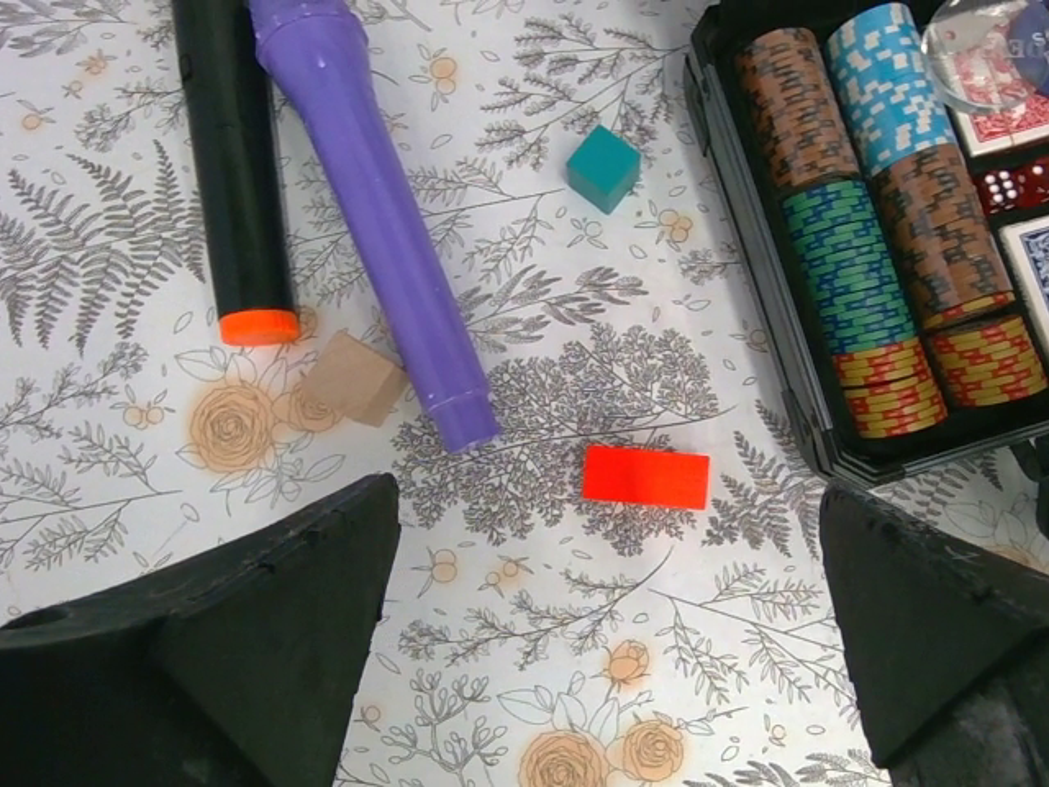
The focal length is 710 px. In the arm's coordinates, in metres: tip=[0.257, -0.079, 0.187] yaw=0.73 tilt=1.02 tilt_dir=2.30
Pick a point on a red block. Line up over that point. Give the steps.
Red block: pixel (641, 476)
Spot straight below the gripper: (605, 499)
Gap right in the picture: about 0.016 m
Gap up in the picture: about 0.010 m
Picture right, in the arm's axes = (cos(yaw), sin(yaw)) = (cos(0.73), sin(0.73)) = (0.745, 0.667)
Picture up, in the arm's axes = (-sin(yaw), cos(yaw)) = (-0.667, 0.745)
Move = gap right * picture right + gap up * picture up = 0.016 * (0.745, 0.667) + 0.010 * (-0.667, 0.745) = (0.005, 0.018) m
Goal = tip + move = (0.257, -0.079) + (0.005, 0.018) = (0.262, -0.061) m
Distance to move = sqrt(0.005^2 + 0.018^2) = 0.019 m
Lined up to begin with (within 0.02 m)? 0.019 < 0.02, so yes
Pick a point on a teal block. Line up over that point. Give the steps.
Teal block: pixel (602, 168)
Spot straight below the gripper: (605, 499)
Gap right in the picture: about -0.002 m
Gap up in the picture: about 0.147 m
Picture right, in the arm's axes = (cos(yaw), sin(yaw)) = (cos(0.73), sin(0.73)) = (0.745, 0.667)
Picture up, in the arm's axes = (-sin(yaw), cos(yaw)) = (-0.667, 0.745)
Move = gap right * picture right + gap up * picture up = -0.002 * (0.745, 0.667) + 0.147 * (-0.667, 0.745) = (-0.100, 0.108) m
Goal = tip + move = (0.257, -0.079) + (-0.100, 0.108) = (0.157, 0.029) m
Distance to move = sqrt((-0.100)^2 + 0.108^2) = 0.147 m
Lined up to begin with (within 0.02 m)? 0.147 >= 0.02, so no
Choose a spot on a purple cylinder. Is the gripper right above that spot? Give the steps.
Purple cylinder: pixel (312, 41)
Spot straight below the gripper: (605, 499)
Gap right in the picture: about -0.130 m
Gap up in the picture: about 0.195 m
Picture right, in the arm's axes = (cos(yaw), sin(yaw)) = (cos(0.73), sin(0.73)) = (0.745, 0.667)
Picture up, in the arm's axes = (-sin(yaw), cos(yaw)) = (-0.667, 0.745)
Move = gap right * picture right + gap up * picture up = -0.130 * (0.745, 0.667) + 0.195 * (-0.667, 0.745) = (-0.227, 0.059) m
Goal = tip + move = (0.257, -0.079) + (-0.227, 0.059) = (0.030, -0.020) m
Distance to move = sqrt((-0.227)^2 + 0.059^2) = 0.235 m
Lined up (within 0.02 m)? 0.235 >= 0.02, so no
